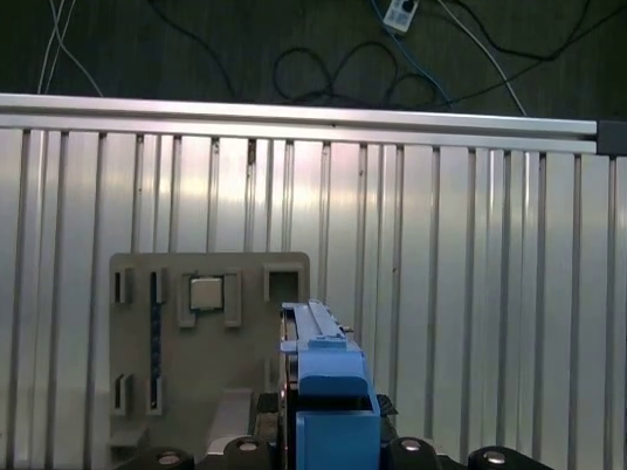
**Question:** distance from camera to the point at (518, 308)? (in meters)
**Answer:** 0.512 m.

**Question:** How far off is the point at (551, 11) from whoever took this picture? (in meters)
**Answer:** 1.438 m.

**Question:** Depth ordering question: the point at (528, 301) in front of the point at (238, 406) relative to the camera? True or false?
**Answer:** False.

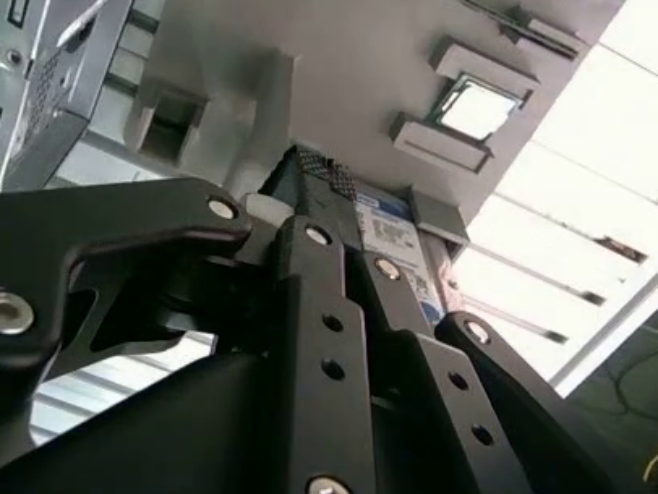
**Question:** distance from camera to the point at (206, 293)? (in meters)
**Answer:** 0.112 m.

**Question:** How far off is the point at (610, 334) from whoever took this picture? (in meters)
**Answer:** 0.479 m.

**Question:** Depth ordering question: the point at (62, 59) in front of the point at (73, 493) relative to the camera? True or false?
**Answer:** False.

